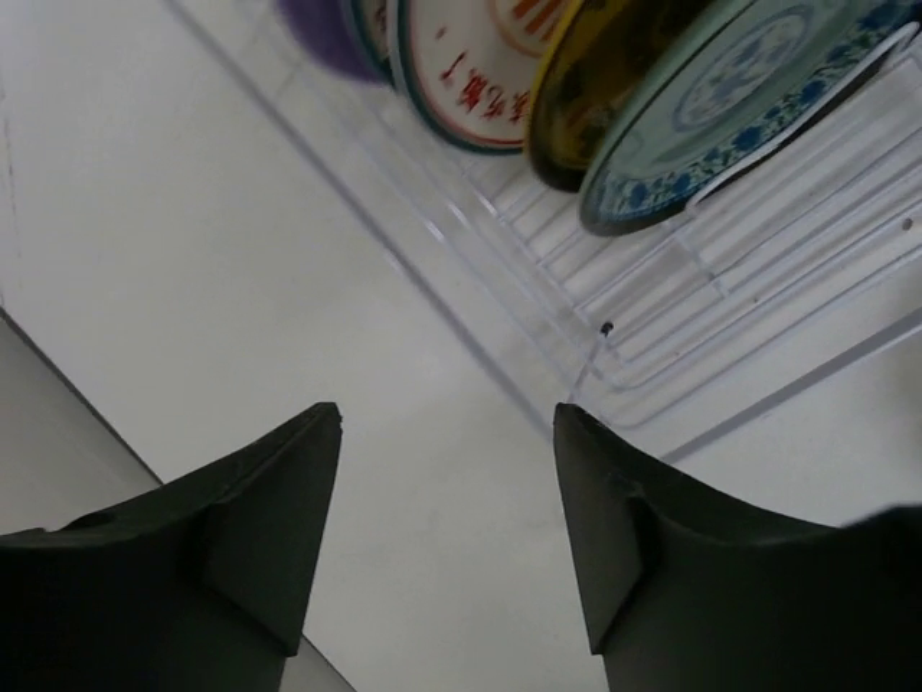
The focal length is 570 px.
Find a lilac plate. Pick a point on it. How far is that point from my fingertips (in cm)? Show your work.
Where the fingertips would meet: pixel (442, 415), depth ≈ 14.9 cm
Lilac plate: pixel (314, 20), depth ≈ 17.0 cm
Ahead = object depth − fingertip depth = 17.0 − 14.9 = 2.1 cm
Right of the fingertips ≈ -4.0 cm
Down from the fingertips ≈ -11.8 cm
Straight-line distance = √(ahead² + right² + down²) = √(2.1² + (-4.0)² + (-11.8)²) = 12.6 cm
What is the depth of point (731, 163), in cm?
26.0
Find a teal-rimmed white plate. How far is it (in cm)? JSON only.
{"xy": [757, 61], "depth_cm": 19.8}
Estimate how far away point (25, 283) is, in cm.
46.1
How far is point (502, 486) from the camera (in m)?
0.379
